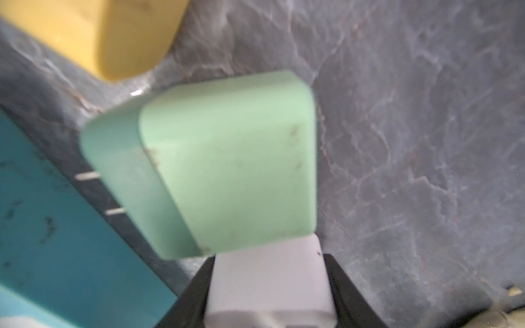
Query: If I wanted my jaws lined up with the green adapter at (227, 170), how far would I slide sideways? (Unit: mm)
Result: The arm's lateral step to align the jaws with the green adapter at (227, 170) is 8 millimeters to the left.
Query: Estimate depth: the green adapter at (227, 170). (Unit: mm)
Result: The distance from the camera to the green adapter at (227, 170) is 38 millimeters.
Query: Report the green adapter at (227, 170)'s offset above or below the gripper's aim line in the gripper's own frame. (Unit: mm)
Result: In the gripper's frame, the green adapter at (227, 170) sits relative to its pointing line, up or down, at 70 millimeters up.
